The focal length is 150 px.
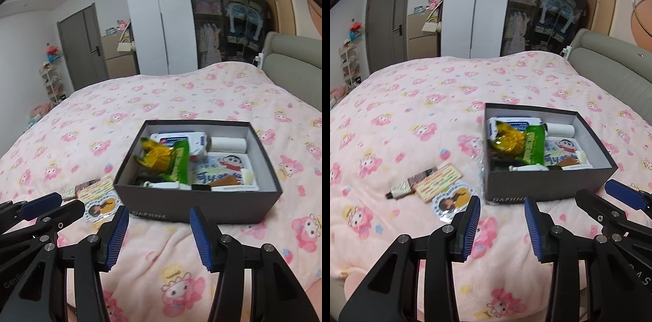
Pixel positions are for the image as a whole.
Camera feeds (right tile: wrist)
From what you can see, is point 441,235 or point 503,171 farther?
point 503,171

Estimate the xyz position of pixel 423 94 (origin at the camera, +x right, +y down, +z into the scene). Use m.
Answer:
(-0.306, -0.296, 0.589)

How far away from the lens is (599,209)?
0.09m

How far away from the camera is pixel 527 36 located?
1.47 m

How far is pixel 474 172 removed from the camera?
13.80 inches

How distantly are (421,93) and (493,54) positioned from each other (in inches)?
60.44

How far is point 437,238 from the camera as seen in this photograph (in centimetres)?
7.1

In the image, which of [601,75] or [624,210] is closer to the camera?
[624,210]

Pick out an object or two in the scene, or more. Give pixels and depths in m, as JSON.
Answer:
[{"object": "pink cartoon-print blanket", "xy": [415, 119], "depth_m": 0.471}]

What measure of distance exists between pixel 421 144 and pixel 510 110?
10.50 inches

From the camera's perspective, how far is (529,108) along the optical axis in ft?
1.33

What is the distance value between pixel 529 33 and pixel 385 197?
221.7cm

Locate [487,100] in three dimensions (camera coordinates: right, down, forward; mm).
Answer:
(-18, -241, 573)

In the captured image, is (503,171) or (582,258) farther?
(503,171)

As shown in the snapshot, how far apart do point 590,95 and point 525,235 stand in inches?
29.26

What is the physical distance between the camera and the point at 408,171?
0.33 m

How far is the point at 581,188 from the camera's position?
0.980ft

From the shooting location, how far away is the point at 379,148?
363 millimetres
